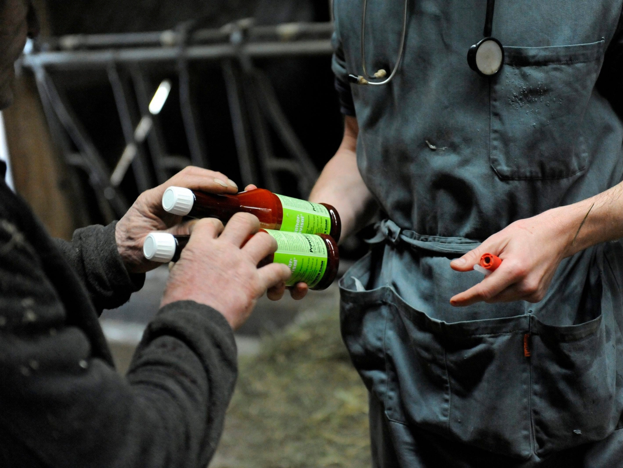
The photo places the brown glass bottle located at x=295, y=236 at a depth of 103cm.
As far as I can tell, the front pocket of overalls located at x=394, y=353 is 110cm from the camera.
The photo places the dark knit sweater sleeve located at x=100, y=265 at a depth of 109cm.
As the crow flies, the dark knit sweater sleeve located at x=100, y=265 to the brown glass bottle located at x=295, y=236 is 22cm.
